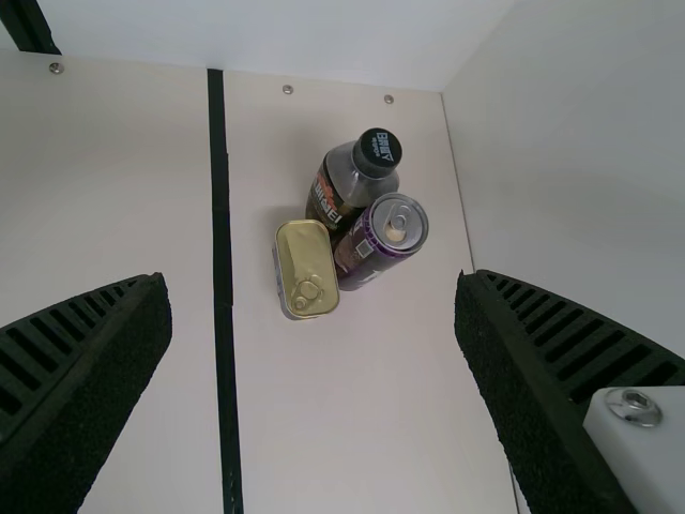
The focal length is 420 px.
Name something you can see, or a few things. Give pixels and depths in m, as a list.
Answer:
- can [375,244]: 0.349 m

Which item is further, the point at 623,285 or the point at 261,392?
the point at 261,392

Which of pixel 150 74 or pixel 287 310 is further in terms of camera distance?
pixel 150 74

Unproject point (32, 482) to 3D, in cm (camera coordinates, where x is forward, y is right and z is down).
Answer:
(6.1, -4.5, 3.3)

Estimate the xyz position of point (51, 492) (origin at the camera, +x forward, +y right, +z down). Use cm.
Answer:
(6.5, -4.5, 3.7)

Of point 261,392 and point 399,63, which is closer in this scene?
point 261,392

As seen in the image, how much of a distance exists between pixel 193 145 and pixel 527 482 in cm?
48.4

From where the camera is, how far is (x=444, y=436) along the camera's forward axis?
469 mm

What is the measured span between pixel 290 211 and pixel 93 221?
0.205 m

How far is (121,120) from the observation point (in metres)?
0.463

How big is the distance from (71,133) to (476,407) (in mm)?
544

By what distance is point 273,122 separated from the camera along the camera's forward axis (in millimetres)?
518

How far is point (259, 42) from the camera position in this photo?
19.01 inches

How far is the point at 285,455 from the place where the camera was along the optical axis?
41.5 cm

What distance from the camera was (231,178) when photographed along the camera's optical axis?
48.2 cm

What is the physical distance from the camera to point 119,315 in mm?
91

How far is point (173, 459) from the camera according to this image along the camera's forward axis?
0.386 metres

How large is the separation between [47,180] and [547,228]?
0.515 metres
